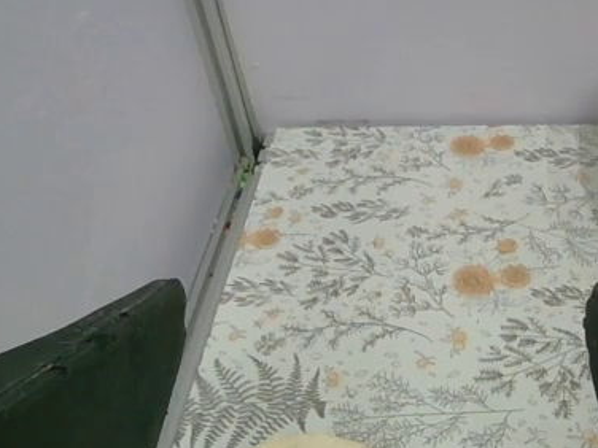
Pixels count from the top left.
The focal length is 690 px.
From the look of it, pixel x=112, y=281 is 600 millimetres from the camera.
The difference in camera distance, pixel x=264, y=16 minus pixel x=336, y=370, is 158 millimetres.
The photo places pixel x=291, y=34 at a depth of 768 millimetres.
The vector from pixel x=112, y=281 to pixel x=150, y=92 has a length of 181 millimetres.
When pixel x=150, y=92 and pixel x=595, y=131 are compared by distance to the camera, the closer is pixel x=150, y=92.
